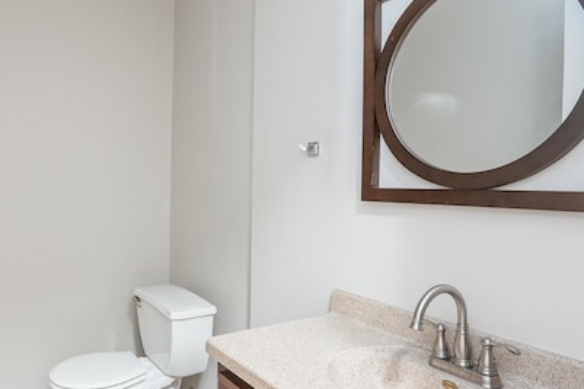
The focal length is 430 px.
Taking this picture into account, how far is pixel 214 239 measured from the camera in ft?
6.97

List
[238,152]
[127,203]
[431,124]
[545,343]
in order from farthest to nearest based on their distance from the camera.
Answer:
[127,203], [238,152], [431,124], [545,343]

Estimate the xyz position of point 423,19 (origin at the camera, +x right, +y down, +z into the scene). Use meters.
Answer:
(0.35, -0.48, 1.24)

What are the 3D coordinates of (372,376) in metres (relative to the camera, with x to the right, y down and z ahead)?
(0.19, 0.46, 1.14)

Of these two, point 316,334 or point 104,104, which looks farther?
point 104,104

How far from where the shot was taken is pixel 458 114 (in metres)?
1.19

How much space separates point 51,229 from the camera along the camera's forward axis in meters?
2.08

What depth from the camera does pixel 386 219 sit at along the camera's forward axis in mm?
1333

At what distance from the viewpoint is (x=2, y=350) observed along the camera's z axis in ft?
6.41

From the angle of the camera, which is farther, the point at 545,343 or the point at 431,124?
the point at 431,124

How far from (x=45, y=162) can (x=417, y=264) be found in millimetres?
1839

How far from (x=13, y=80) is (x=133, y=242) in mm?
1060

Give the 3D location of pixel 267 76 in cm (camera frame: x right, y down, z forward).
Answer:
(-11, -48, 175)

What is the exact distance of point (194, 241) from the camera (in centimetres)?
229

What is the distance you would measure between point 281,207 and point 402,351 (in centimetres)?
70

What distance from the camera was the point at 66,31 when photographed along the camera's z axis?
2103mm

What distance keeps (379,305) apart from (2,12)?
216cm

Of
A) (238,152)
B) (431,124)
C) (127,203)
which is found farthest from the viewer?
(127,203)

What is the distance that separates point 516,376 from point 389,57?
87 cm

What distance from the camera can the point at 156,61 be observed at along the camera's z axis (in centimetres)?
245

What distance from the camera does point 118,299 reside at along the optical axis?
7.61 ft

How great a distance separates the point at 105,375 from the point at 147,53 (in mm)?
1744

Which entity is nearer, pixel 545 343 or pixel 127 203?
pixel 545 343
